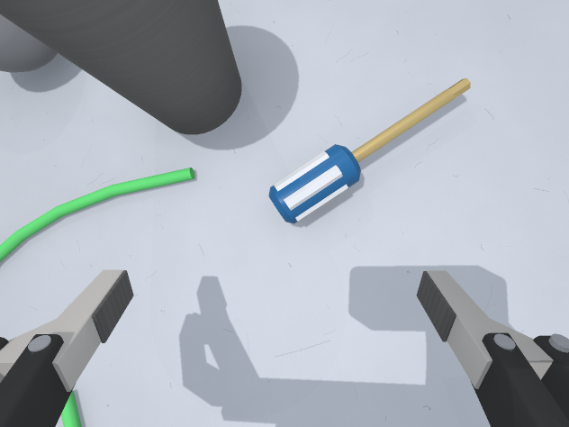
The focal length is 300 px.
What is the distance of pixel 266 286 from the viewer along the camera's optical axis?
0.154 meters

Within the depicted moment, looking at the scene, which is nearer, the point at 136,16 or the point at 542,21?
the point at 136,16

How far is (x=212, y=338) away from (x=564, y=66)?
8.85 inches

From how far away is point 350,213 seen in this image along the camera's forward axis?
6.09 inches

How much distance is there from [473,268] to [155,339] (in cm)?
16.1

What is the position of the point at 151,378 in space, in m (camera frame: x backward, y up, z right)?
(-0.153, -0.084, -0.068)

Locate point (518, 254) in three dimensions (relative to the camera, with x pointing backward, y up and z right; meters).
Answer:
(-0.139, -0.019, 0.107)

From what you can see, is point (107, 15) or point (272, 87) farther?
point (272, 87)

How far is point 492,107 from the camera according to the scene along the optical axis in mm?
155

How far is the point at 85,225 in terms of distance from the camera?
17.8cm

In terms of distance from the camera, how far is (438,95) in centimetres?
14.6

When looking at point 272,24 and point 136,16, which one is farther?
point 272,24

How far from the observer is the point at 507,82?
15.6 cm

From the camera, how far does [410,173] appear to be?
154mm

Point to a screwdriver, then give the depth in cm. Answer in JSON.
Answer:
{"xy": [343, 165], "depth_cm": 13.8}

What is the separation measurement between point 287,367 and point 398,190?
102mm

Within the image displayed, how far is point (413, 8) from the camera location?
17.3cm

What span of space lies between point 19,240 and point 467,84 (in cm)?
25.7

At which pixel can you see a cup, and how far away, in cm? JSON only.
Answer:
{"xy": [143, 51], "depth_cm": 10.7}
